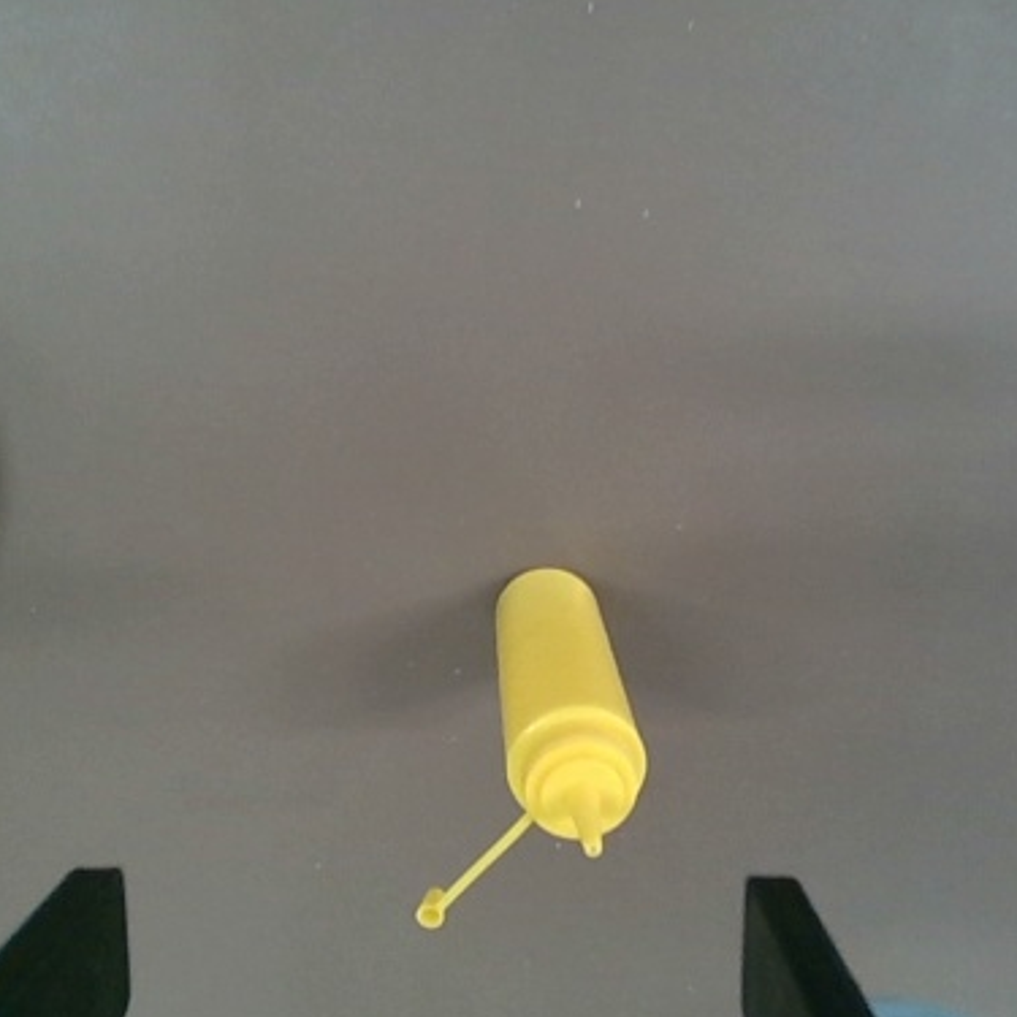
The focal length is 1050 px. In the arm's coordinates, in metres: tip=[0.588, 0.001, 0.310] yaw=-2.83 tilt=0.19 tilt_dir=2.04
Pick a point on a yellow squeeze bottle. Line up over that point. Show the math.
Yellow squeeze bottle: at (576, 755)
Spot straight below the gripper: (458, 445)
Gap right in the picture ≈ 0.037 m
Gap up in the picture ≈ -0.073 m
Picture right, in the arm's axes = (cos(yaw), sin(yaw)) = (cos(-2.83), sin(-2.83)) = (-0.952, -0.307)
Picture up, in the arm's axes = (-sin(yaw), cos(yaw)) = (0.307, -0.952)
Move = gap right · picture right + gap up · picture up = 0.037 · (-0.952, -0.307) + (-0.073) · (0.307, -0.952) = (-0.058, 0.058) m
Target = tip + move = (0.588, 0.001) + (-0.058, 0.058) = (0.530, 0.059) m
Length of the move = √((-0.058)² + 0.058²) = 0.082 m
Lined up already (within 0.02 m)? 0.082 ≥ 0.02, so no
